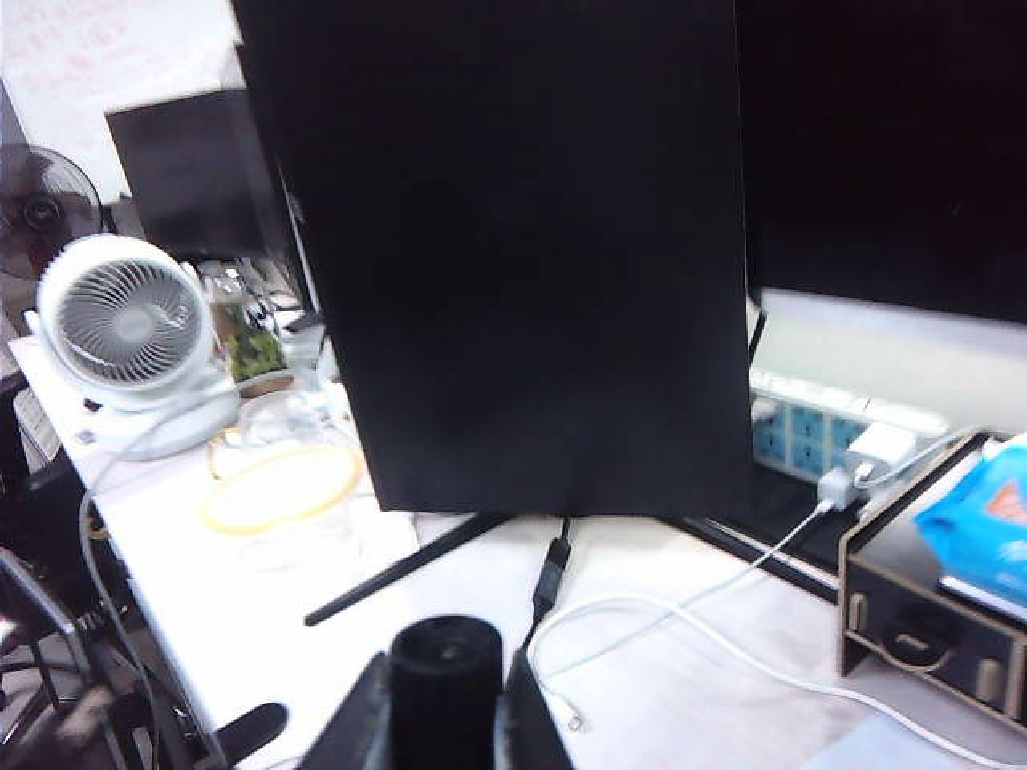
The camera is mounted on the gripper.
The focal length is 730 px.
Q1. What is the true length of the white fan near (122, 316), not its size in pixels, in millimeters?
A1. approximately 317 millimeters

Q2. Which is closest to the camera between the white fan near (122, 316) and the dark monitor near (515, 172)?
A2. the dark monitor

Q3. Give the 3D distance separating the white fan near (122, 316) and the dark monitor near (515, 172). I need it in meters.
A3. approximately 0.707 meters

